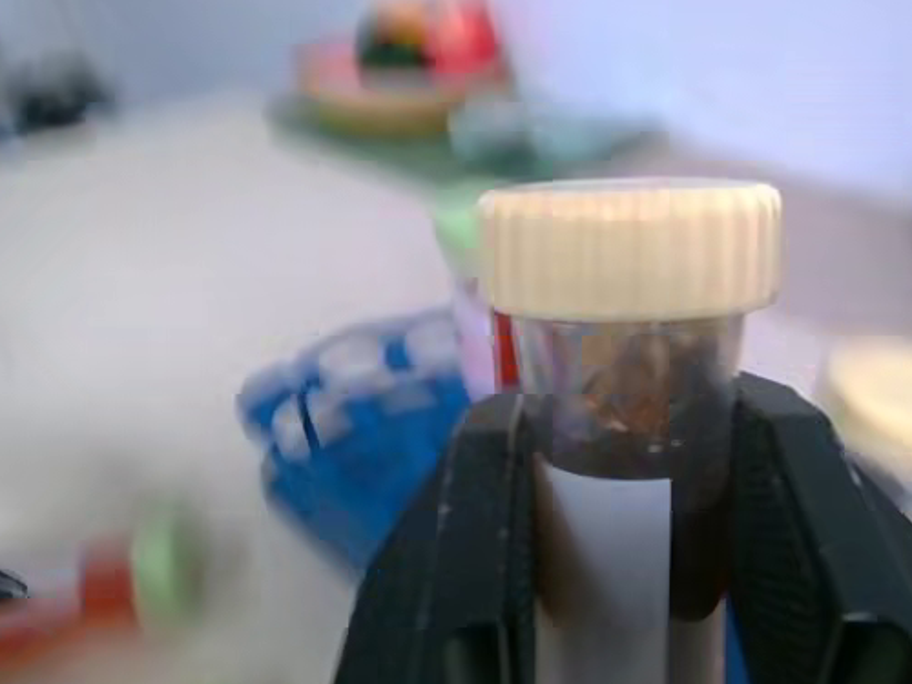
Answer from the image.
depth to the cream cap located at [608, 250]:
0.07 meters.
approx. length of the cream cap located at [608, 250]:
0.03 meters.
